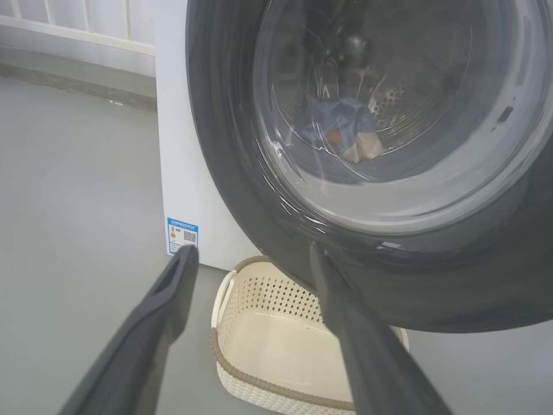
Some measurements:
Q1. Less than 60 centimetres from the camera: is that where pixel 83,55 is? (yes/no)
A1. no

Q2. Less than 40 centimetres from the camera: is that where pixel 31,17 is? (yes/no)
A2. no

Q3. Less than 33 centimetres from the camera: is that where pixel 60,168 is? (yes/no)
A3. no

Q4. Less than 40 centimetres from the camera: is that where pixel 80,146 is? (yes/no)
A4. no

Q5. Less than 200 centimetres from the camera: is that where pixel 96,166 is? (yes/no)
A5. yes

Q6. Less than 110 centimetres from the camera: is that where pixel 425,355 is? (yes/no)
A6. yes

